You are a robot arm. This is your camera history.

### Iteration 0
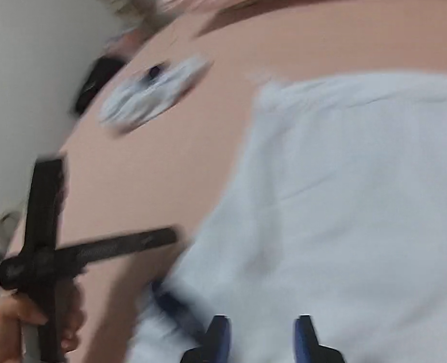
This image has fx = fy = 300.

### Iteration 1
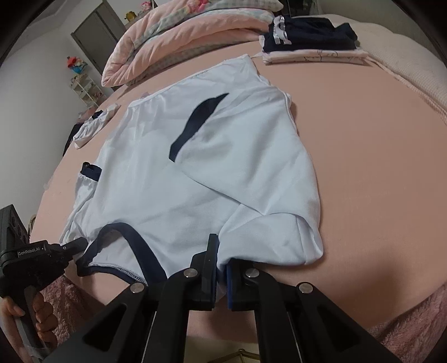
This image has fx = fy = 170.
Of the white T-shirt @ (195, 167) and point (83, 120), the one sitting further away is point (83, 120).
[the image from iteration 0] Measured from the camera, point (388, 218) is 19.8 cm away.
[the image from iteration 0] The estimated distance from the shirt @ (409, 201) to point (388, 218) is 2.3 cm.
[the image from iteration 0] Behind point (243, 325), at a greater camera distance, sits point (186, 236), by 10.1 cm.
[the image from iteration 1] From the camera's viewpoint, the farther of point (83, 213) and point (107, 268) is point (83, 213).
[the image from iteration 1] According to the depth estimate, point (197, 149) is 14.4 cm from the camera.
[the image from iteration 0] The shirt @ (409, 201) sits 19.5 cm from the camera.
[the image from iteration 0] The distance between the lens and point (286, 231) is 24.6 cm.
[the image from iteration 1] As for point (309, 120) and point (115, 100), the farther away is point (115, 100).
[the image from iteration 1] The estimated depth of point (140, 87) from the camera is 62.3 cm.
